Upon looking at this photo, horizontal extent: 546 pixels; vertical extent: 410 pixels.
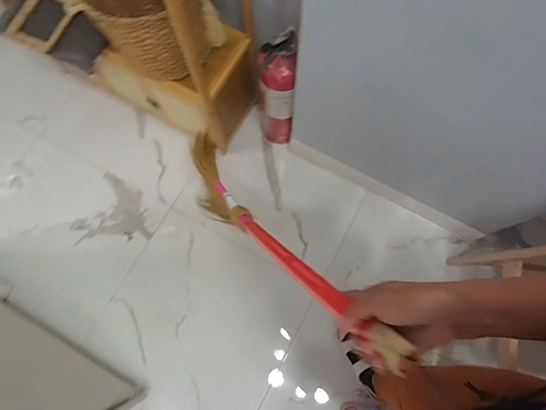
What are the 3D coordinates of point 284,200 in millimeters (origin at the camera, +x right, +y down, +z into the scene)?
(42, -14, 1270)

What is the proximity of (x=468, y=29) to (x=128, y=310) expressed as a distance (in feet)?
3.84

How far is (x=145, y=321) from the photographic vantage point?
3.801 feet

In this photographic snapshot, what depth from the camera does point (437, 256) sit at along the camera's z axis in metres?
1.27

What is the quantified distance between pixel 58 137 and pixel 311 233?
3.721ft

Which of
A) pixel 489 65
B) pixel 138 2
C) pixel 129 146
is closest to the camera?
pixel 489 65

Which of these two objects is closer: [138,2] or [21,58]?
[138,2]

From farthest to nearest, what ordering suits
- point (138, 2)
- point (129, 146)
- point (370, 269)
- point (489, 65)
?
1. point (129, 146)
2. point (370, 269)
3. point (138, 2)
4. point (489, 65)

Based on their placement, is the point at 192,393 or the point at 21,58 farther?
the point at 21,58

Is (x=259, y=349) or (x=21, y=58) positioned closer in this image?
(x=259, y=349)

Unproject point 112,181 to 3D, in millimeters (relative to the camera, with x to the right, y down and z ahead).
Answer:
(-590, -87, 1309)

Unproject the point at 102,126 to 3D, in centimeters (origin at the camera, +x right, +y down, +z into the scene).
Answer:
(-69.8, -32.0, 145.3)

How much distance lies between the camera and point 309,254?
122.2 cm

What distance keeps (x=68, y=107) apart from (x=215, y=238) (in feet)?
2.96

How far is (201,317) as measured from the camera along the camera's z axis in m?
1.17

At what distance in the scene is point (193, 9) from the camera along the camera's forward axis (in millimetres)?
890

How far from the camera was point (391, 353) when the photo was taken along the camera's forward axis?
0.31 metres

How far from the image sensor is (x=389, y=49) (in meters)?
0.71

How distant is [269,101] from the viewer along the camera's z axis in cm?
107.0

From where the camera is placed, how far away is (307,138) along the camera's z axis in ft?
3.86

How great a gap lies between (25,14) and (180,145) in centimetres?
58.8

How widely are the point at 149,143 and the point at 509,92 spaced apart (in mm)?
1140

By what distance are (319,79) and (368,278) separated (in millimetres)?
679
